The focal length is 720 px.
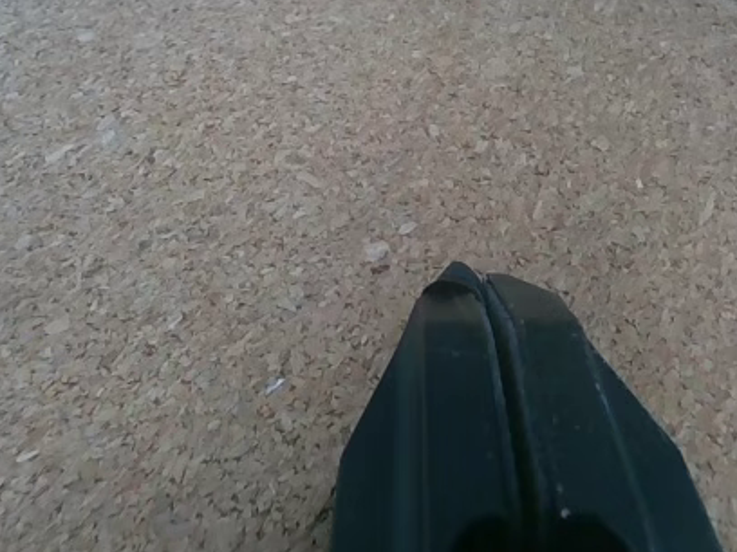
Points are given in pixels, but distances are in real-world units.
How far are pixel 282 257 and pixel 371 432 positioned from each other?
0.044 m

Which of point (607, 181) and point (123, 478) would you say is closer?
point (123, 478)

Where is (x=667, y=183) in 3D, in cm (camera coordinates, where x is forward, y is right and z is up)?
(12.1, 5.3, 1.6)

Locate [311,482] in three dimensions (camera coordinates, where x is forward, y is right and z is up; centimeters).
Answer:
(9.2, -0.7, -2.6)

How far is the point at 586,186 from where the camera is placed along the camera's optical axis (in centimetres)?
12.1

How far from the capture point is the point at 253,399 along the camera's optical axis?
0.099m

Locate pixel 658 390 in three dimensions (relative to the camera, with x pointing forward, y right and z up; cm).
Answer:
(9.8, 4.1, -1.6)

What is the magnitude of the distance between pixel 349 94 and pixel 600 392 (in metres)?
0.085

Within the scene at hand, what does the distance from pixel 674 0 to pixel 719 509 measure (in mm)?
119

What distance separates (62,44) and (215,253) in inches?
2.76

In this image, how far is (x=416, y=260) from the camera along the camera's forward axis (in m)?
0.113

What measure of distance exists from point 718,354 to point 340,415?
0.055m

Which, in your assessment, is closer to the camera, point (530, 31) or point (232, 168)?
point (232, 168)

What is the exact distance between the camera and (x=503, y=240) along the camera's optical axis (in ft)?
0.376

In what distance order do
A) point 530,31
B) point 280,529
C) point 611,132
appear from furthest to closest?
point 530,31 > point 611,132 > point 280,529

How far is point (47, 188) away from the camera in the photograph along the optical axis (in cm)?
12.5

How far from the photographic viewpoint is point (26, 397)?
0.101 metres

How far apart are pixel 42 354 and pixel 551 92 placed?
100 mm

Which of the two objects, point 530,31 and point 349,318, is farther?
point 530,31

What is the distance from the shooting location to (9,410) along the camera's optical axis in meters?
0.100

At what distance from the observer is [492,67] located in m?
0.142

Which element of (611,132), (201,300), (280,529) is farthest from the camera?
(611,132)

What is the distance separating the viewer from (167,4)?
158 mm
